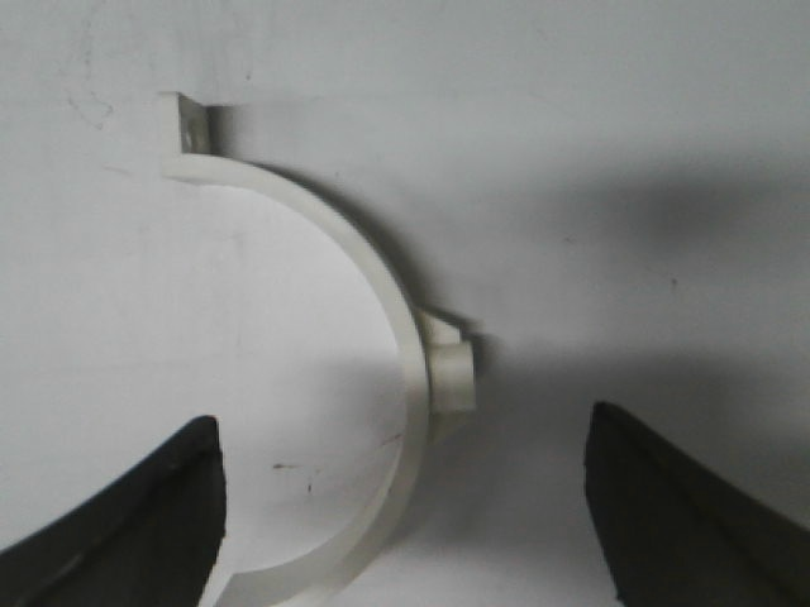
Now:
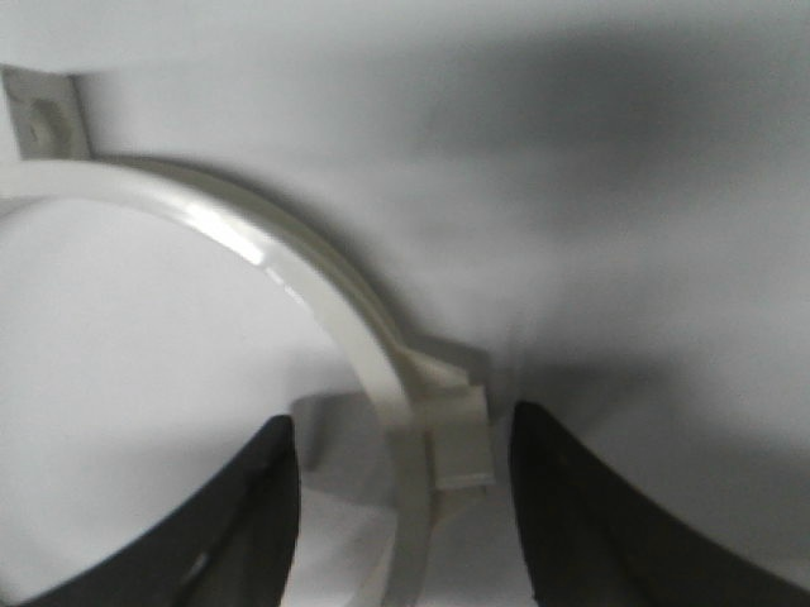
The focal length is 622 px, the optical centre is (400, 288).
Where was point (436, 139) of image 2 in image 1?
out of view
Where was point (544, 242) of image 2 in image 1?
out of view
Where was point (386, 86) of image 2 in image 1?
out of view
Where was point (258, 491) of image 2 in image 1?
on the gripper
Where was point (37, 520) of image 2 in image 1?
out of view
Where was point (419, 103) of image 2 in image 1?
out of view
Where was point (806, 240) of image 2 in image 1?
out of view
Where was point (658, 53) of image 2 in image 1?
out of view
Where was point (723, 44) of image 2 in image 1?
out of view
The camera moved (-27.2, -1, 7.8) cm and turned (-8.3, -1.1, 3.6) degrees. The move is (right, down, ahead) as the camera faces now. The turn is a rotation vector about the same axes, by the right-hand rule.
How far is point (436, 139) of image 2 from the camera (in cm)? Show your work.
Match in image 1: out of view, so can't triangulate
Estimated depth ≈ 10.8 cm
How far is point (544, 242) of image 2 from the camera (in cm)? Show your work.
Match in image 1: out of view, so can't triangulate
Estimated depth ≈ 11.1 cm
